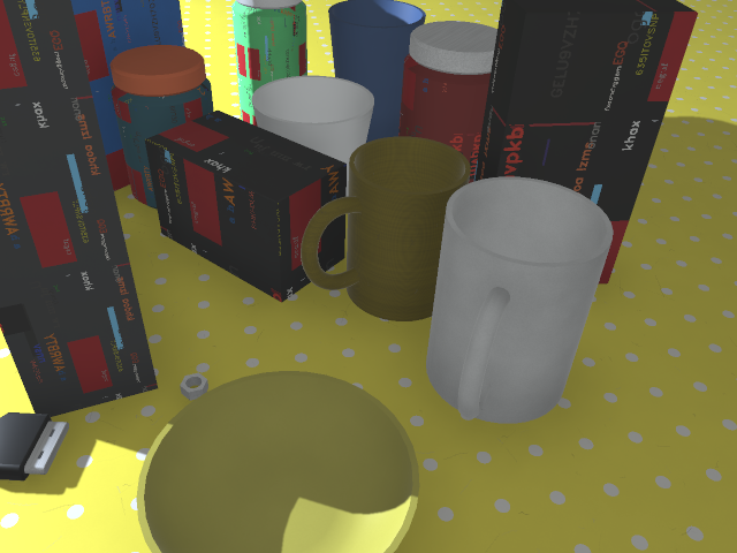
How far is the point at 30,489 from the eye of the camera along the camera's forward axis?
31.3 centimetres

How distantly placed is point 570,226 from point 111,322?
0.24 metres

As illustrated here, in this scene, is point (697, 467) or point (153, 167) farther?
point (153, 167)

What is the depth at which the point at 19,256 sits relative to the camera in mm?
288

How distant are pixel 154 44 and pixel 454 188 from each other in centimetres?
27.8

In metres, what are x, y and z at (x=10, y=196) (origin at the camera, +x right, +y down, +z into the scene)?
(-0.147, -0.033, 0.272)

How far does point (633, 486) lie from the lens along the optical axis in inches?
12.90

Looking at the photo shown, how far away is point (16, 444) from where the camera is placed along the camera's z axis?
32.0cm

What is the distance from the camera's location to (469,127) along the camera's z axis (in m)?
0.46

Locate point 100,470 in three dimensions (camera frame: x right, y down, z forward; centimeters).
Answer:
(-13.0, 9.5, 32.3)

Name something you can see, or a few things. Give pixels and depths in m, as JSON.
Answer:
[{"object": "bowl", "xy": [280, 471], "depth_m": 0.322}, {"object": "mug", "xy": [390, 226], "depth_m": 0.376}, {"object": "box", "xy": [245, 198], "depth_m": 0.397}]

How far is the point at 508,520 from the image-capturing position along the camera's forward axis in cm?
31.0

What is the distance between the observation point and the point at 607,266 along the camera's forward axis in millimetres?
447

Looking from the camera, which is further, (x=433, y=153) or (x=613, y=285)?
(x=613, y=285)

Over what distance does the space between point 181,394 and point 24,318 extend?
3.62 inches

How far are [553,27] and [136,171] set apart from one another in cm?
30.8

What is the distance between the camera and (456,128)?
1.510 feet

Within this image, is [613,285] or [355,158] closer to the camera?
[355,158]
